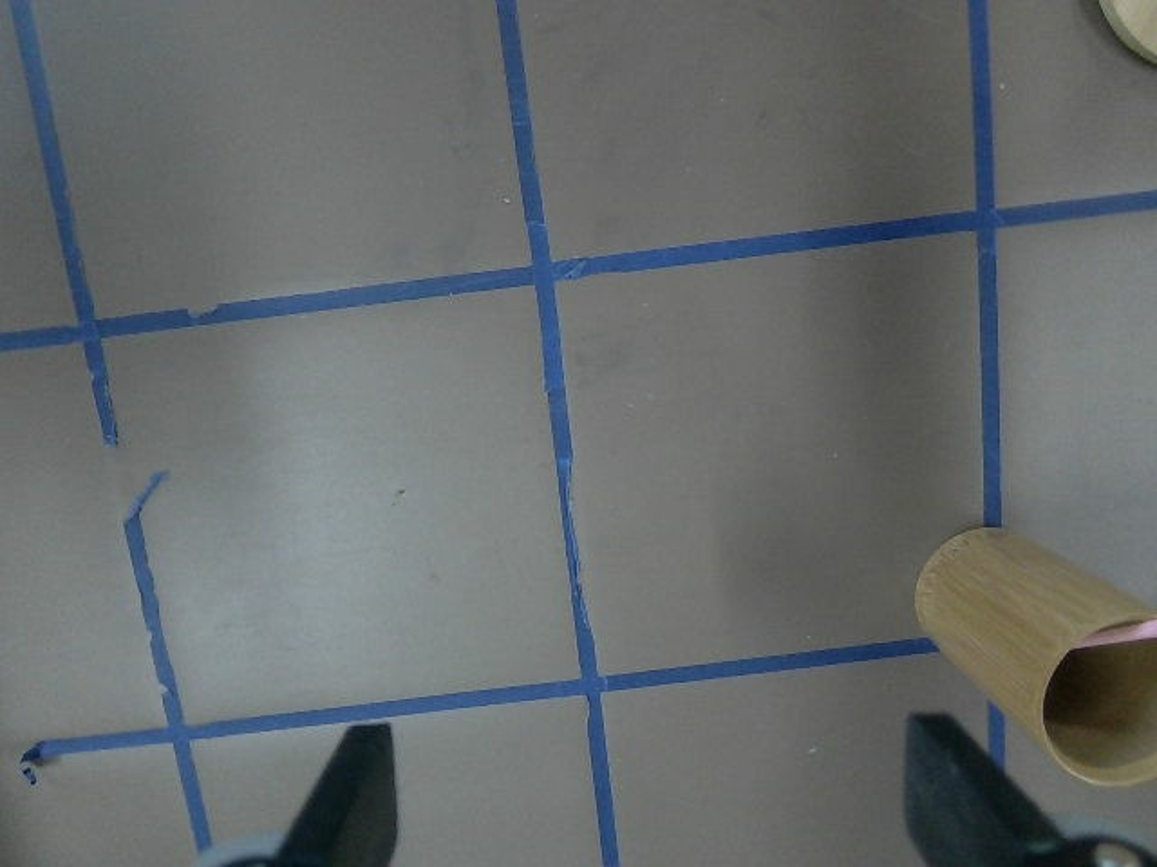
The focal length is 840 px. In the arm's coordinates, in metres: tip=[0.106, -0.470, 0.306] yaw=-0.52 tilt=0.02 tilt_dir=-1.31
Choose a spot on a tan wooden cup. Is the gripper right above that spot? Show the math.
Tan wooden cup: at (1009, 609)
Where the gripper would land: (596, 467)
Gap right in the image: about 0.192 m
Gap up in the image: about -0.060 m
Image right, in the arm's axes = (cos(yaw), sin(yaw)) = (cos(-0.52), sin(-0.52)) = (0.868, -0.497)
Image up, in the arm's axes = (-sin(yaw), cos(yaw)) = (0.497, 0.868)
Move = gap right * image right + gap up * image up = 0.192 * (0.868, -0.497) + (-0.060) * (0.497, 0.868) = (0.137, -0.148) m
New position = tip + move = (0.106, -0.470) + (0.137, -0.148) = (0.243, -0.618) m
Distance to move = sqrt(0.137^2 + (-0.148)^2) = 0.202 m
Lined up (within 0.02 m)? 0.202 >= 0.02, so no
